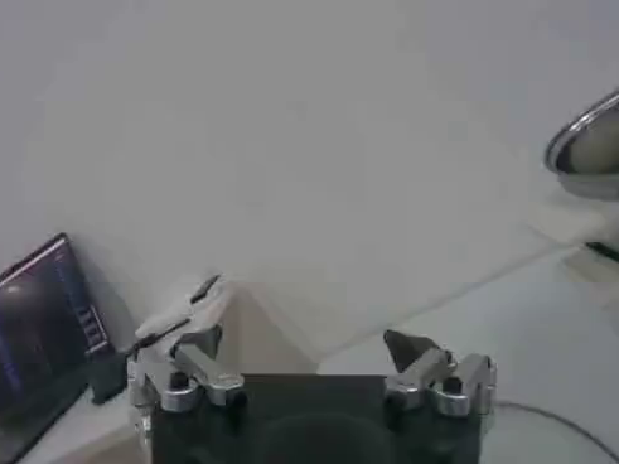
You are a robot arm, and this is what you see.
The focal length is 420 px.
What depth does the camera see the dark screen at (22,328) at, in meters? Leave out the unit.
0.771
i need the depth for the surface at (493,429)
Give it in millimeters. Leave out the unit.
439
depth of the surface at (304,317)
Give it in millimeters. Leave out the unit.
751
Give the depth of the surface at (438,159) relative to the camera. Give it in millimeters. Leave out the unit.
647
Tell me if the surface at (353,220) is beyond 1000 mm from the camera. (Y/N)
N
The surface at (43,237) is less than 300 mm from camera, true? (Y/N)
N
